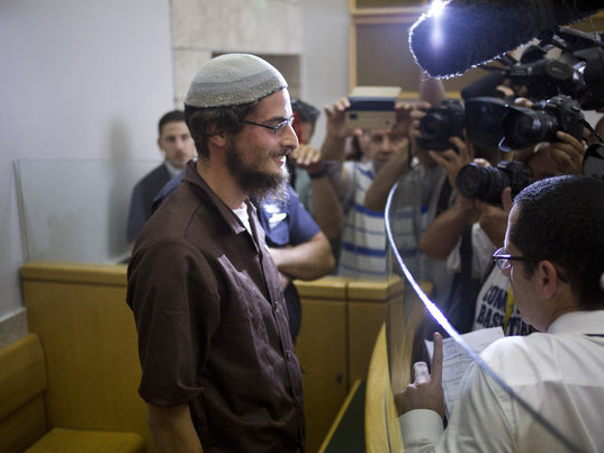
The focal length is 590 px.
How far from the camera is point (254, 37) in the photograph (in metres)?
4.50

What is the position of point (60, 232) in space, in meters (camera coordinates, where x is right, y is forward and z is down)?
(-1.03, 2.51, 0.02)

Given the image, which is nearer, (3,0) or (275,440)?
(275,440)

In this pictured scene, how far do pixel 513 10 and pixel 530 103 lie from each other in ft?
1.94

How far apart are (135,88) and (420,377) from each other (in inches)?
103

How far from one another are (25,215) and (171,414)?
1502 millimetres

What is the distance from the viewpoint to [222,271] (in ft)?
4.07

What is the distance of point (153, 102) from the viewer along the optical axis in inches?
130

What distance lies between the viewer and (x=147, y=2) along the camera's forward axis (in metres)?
3.24

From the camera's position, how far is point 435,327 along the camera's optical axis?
88 centimetres

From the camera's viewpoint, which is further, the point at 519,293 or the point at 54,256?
the point at 54,256

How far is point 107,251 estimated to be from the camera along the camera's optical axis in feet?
9.11

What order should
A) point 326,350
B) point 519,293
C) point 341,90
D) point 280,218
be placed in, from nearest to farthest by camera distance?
point 519,293, point 280,218, point 326,350, point 341,90

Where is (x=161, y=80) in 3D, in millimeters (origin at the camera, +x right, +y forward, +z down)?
(-806, 3381, -838)

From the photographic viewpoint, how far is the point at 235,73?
136 cm

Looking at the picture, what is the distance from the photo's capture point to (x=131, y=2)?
308 cm

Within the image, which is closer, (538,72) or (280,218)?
(538,72)

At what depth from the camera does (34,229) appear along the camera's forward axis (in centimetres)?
240

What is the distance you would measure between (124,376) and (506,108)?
178 centimetres

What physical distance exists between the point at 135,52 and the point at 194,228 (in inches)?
87.1

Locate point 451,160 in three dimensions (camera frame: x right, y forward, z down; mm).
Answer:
(488, 1920, -217)

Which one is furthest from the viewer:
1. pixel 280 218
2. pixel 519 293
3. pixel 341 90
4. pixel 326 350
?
pixel 341 90

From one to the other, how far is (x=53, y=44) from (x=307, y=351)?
5.47 ft
